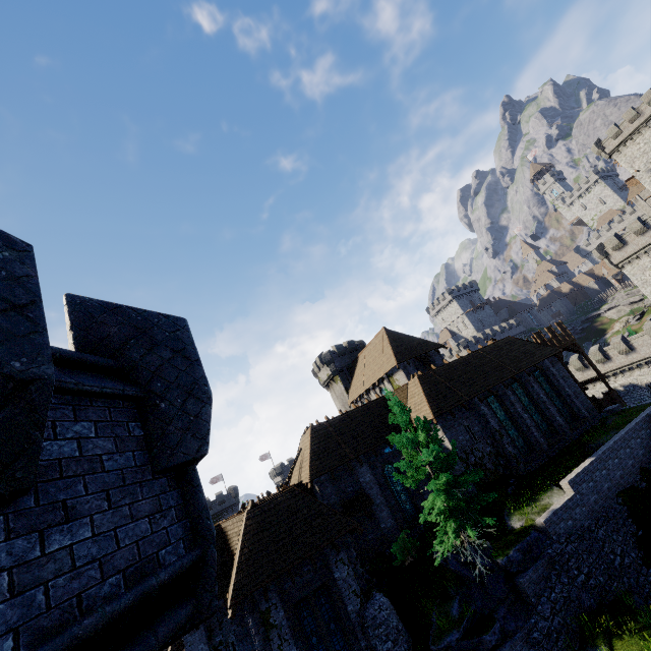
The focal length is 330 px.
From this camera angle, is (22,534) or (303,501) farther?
(303,501)

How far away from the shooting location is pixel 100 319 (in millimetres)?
3766

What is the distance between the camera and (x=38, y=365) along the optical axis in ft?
6.80

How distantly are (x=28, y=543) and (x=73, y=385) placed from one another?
1.17 m

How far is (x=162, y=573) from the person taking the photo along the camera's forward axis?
2.71 m

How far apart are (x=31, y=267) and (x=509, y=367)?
3035 cm

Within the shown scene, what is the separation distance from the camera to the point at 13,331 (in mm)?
2033

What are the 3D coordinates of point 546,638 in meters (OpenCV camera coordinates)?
(9.36, 13.23, 13.77)

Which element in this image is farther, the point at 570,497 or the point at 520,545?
the point at 570,497

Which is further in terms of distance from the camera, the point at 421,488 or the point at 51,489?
the point at 421,488

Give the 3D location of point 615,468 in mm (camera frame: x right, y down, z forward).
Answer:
(17356, 8541, 19453)

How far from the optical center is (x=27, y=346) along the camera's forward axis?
2072 millimetres

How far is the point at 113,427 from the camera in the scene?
3.05 metres

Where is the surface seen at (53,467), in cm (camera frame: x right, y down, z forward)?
(-198, 103, 237)

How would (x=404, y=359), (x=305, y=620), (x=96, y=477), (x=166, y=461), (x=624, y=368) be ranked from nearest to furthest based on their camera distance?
1. (x=96, y=477)
2. (x=166, y=461)
3. (x=305, y=620)
4. (x=404, y=359)
5. (x=624, y=368)

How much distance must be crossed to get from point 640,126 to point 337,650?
72.0 metres

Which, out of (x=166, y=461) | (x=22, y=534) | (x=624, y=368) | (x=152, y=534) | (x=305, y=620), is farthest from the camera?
(x=624, y=368)

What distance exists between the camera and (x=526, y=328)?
79.6 meters

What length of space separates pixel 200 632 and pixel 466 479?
15468 millimetres

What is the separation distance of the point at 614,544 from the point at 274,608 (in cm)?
1751

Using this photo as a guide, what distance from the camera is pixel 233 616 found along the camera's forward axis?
14.6 m

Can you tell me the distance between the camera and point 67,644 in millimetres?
1892

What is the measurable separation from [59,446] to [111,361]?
3.80ft
